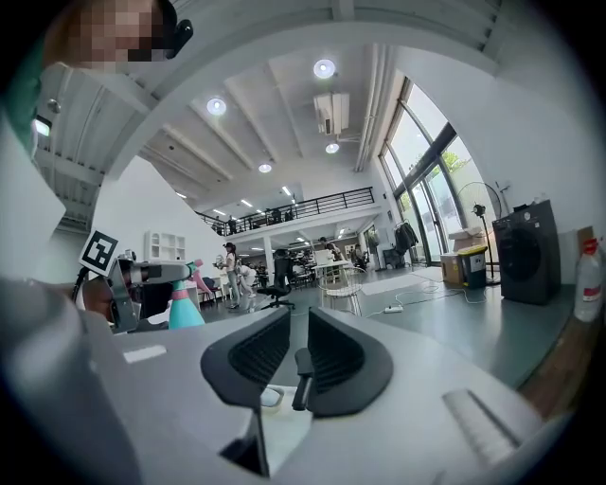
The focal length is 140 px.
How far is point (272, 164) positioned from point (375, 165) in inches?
185.53

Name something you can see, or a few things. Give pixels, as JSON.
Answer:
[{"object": "bottle", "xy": [185, 308]}]

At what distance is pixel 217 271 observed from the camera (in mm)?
4157

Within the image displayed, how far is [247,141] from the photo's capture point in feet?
16.41

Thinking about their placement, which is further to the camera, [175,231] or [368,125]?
[368,125]

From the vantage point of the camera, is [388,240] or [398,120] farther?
[388,240]

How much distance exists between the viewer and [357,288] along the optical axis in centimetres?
142.8

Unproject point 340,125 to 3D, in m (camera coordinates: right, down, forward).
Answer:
(1.305, -3.661, 3.900)

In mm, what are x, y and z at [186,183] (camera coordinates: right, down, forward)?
(-5740, -2716, 5816)

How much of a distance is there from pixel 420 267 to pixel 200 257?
6.28 metres

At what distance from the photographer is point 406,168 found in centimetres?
339.6

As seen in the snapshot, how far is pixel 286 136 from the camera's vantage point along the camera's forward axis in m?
5.09

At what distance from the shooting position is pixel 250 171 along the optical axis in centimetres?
673.7

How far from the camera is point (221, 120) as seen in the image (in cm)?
377.1

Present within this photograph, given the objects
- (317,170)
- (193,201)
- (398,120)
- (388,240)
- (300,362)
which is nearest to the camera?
(300,362)

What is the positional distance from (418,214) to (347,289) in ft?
11.84

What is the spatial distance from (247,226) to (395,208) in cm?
666.0

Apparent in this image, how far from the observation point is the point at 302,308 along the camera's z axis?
2476mm
